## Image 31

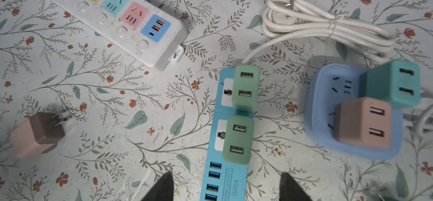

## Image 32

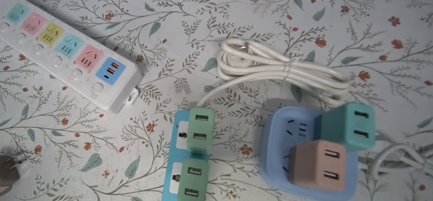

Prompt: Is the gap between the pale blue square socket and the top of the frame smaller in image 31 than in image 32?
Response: yes

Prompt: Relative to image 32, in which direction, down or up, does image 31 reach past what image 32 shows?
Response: down

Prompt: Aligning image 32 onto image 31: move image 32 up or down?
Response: up

